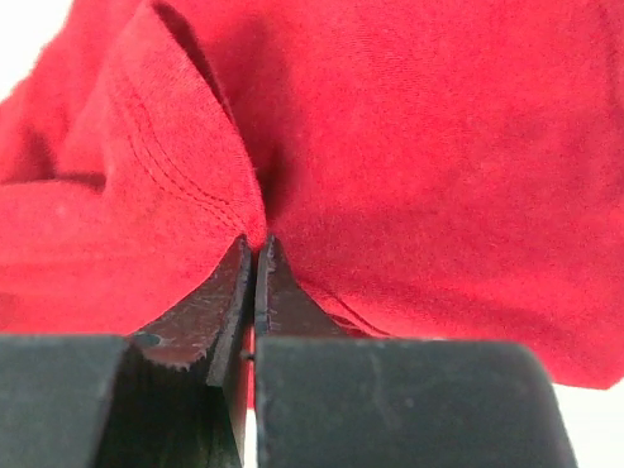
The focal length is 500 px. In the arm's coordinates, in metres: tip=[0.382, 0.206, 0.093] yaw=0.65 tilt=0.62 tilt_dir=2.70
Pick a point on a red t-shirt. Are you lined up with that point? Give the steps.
Red t-shirt: at (405, 101)
Spot straight below the gripper: (291, 210)
Error right in the picture: about 0.036 m
Error up in the picture: about 0.037 m
Picture right, in the arm's axes = (cos(yaw), sin(yaw)) = (cos(0.65), sin(0.65)) = (0.796, 0.605)
Picture up, in the arm's axes = (-sin(yaw), cos(yaw)) = (-0.605, 0.796)
Move = error right * picture right + error up * picture up = 0.036 * (0.796, 0.605) + 0.037 * (-0.605, 0.796) = (0.006, 0.051) m
Goal = tip + move = (0.382, 0.206) + (0.006, 0.051) = (0.388, 0.257) m
Length of the move = sqrt(0.006^2 + 0.051^2) = 0.051 m
Lined up (within 0.02 m)? 0.051 >= 0.02, so no
